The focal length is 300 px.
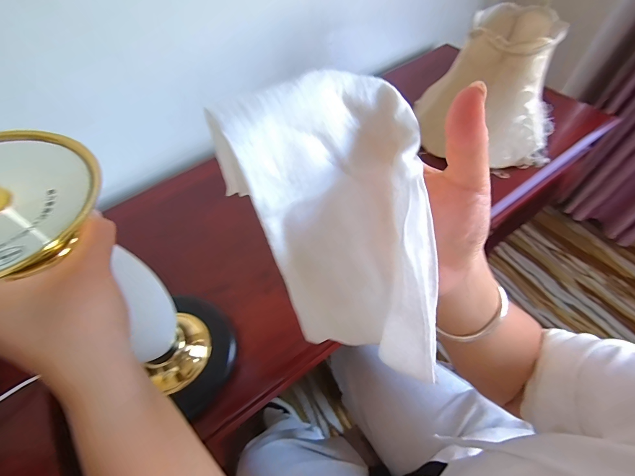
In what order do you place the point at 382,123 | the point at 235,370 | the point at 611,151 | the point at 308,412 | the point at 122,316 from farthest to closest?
the point at 611,151
the point at 308,412
the point at 235,370
the point at 122,316
the point at 382,123

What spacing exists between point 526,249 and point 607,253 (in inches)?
12.59

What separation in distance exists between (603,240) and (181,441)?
1739mm

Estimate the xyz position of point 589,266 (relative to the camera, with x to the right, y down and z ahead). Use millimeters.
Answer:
(1146, 121, 1257)

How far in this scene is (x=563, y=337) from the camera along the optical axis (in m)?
0.290

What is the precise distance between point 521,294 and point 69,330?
4.728ft

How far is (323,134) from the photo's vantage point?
144 mm

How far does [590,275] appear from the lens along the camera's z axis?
4.050ft

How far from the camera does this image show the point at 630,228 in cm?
129.7

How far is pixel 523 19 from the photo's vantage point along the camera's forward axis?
538mm

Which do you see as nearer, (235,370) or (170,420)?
(170,420)

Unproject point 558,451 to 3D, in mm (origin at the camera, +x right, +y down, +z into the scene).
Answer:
(169, 150, 209)

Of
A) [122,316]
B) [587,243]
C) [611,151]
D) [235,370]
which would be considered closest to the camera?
[122,316]

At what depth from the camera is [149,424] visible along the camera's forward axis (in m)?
0.195

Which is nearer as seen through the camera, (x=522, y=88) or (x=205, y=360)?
(x=205, y=360)

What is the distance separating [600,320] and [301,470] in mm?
1259

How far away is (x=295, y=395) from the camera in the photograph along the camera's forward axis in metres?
1.072

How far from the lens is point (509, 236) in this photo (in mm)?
1364

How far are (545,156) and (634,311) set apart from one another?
1043mm

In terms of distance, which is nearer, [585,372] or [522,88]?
[585,372]

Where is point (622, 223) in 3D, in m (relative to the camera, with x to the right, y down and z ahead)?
(1.330, -0.062, 1.299)

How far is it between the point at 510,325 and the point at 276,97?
29.9 centimetres

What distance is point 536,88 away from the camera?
53.8cm
